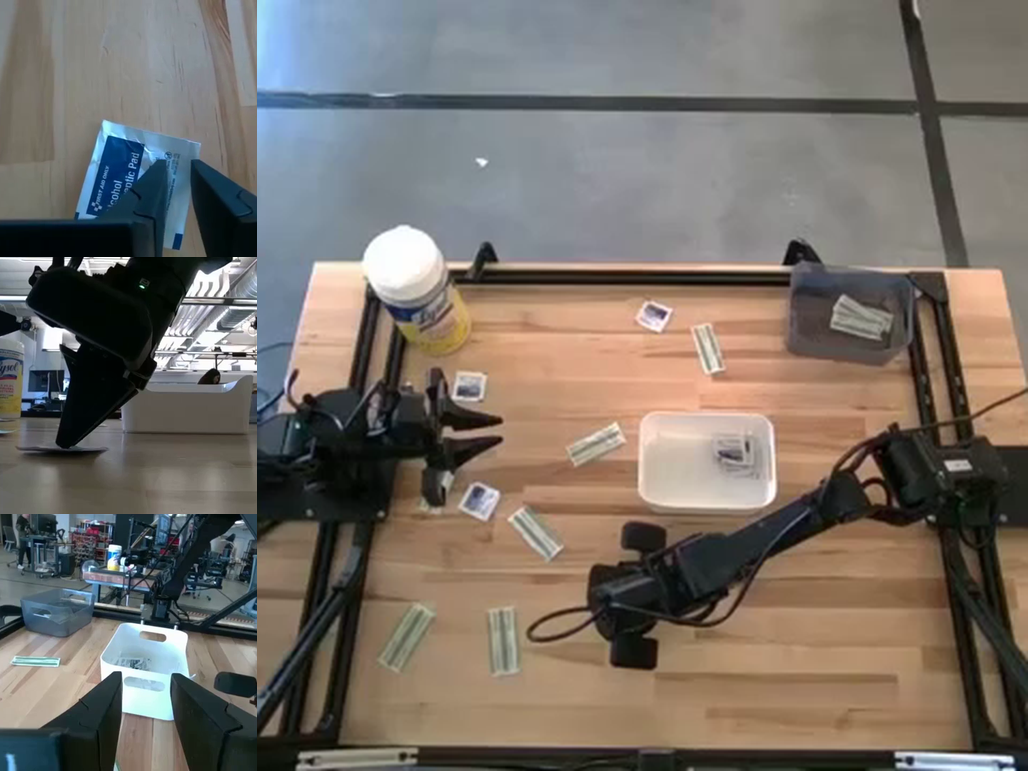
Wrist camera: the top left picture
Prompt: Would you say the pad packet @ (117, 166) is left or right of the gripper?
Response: left

